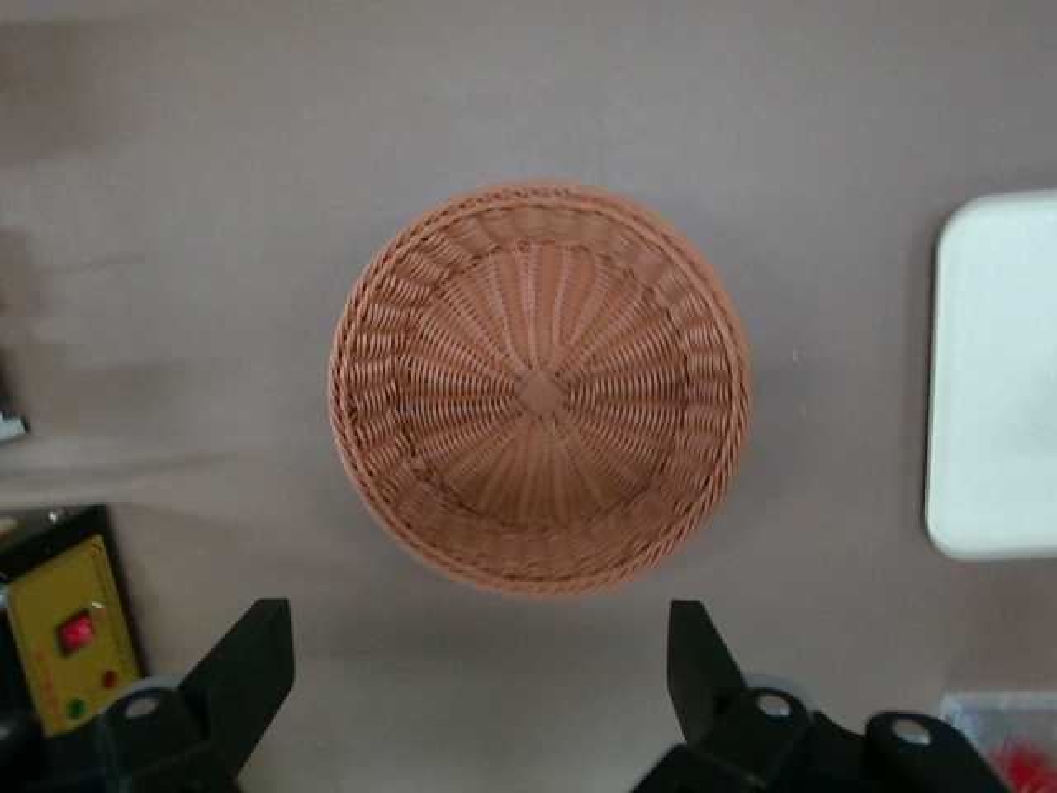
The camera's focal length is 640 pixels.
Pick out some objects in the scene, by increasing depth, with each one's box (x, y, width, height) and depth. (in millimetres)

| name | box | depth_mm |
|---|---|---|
| round wicker basket | [329, 182, 422, 414] | 485 |
| white plastic tray | [925, 190, 132, 370] | 490 |
| yellow and black control box | [0, 506, 145, 231] | 490 |

